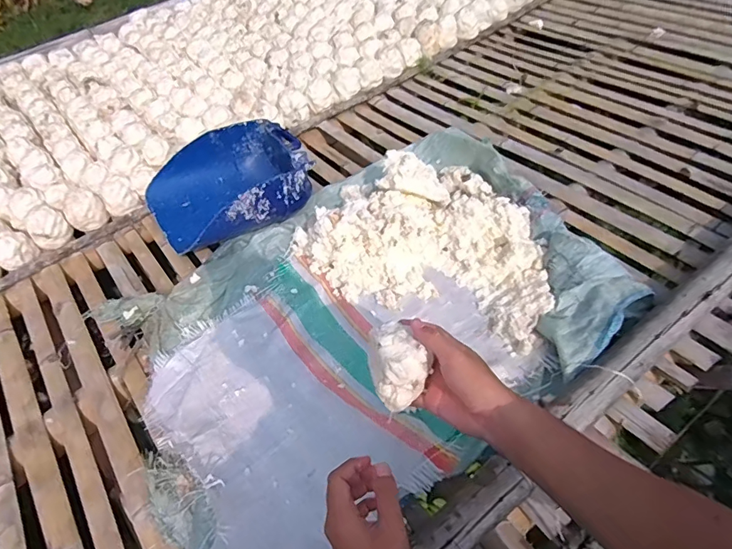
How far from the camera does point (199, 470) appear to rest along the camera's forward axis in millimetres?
623

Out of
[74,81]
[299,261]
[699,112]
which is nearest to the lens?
[299,261]

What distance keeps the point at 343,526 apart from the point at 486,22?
5.031ft

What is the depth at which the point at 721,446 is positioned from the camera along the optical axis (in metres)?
1.31

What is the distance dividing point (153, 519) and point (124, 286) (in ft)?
1.60

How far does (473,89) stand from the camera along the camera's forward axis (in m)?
1.33

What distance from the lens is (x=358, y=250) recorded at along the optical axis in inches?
35.37

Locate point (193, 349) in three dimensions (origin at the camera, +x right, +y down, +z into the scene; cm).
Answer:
(-29.7, 12.9, 78.2)

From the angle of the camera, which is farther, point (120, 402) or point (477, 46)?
point (477, 46)

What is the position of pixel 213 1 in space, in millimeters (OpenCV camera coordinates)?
(-551, -976, 1673)

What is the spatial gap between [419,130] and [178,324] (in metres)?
0.79

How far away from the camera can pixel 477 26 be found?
1.50m

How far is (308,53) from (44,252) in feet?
2.96

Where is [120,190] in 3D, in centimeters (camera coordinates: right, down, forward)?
(-56.6, -19.2, 104.4)

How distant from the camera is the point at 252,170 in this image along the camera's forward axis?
3.689 feet

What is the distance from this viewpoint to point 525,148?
113.9cm

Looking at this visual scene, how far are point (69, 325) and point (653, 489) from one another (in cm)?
94.6

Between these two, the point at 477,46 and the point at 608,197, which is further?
the point at 477,46

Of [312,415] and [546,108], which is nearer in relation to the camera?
[312,415]

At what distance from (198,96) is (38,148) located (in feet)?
1.40

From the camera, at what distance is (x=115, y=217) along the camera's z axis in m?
1.06

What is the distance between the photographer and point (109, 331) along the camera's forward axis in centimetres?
84.9

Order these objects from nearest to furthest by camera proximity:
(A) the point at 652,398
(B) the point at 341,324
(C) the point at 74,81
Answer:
(A) the point at 652,398 < (B) the point at 341,324 < (C) the point at 74,81
